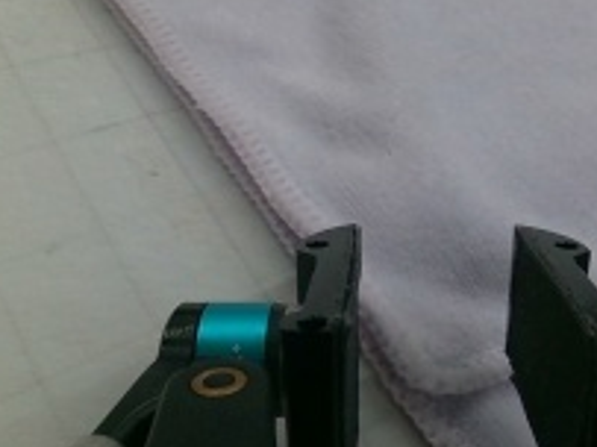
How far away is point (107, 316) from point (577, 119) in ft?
0.43

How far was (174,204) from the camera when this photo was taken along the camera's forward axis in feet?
0.43

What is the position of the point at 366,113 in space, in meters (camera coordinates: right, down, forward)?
(0.017, -0.027, 0.156)

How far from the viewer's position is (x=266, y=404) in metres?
0.06

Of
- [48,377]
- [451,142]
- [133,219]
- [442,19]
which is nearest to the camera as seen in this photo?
[48,377]

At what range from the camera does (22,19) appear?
156mm

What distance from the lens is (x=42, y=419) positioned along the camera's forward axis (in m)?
0.10

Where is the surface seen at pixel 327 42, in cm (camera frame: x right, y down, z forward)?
(0.8, -4.7, 17.0)

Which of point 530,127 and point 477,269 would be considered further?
point 530,127

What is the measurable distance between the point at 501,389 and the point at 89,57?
0.377ft

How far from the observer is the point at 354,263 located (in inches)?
3.47

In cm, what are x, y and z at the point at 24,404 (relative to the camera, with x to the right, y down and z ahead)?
(-4.2, 2.8, 10.3)

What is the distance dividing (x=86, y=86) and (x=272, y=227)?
0.175 feet

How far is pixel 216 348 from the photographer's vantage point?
0.257 ft

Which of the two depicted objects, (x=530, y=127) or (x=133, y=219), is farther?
(x=530, y=127)

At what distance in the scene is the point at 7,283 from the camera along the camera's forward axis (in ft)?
0.38

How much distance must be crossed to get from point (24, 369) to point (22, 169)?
1.67 inches

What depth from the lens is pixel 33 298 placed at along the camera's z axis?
11.4 cm

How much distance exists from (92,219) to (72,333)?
0.95 inches

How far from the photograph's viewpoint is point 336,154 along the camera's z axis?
5.76 inches

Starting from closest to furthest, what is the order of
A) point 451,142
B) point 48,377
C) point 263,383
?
point 263,383
point 48,377
point 451,142

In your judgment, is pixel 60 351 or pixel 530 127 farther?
pixel 530 127

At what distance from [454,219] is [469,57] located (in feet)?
0.20
